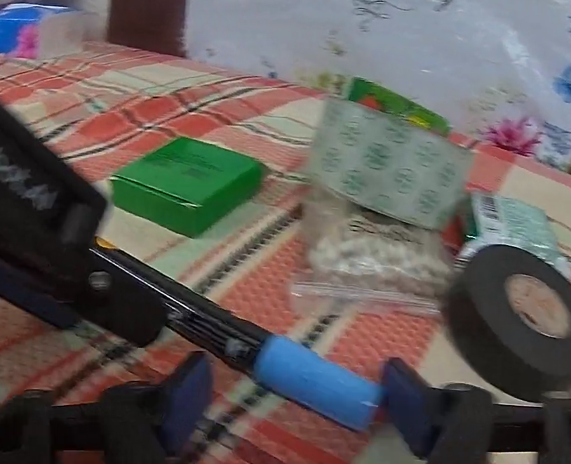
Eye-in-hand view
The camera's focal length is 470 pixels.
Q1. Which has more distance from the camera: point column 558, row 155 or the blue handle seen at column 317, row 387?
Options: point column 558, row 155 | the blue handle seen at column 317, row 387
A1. point column 558, row 155

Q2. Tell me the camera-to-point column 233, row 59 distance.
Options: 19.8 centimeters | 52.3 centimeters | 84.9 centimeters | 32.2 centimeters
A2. 52.3 centimeters

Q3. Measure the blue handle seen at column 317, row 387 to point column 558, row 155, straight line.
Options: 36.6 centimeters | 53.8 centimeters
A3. 36.6 centimeters

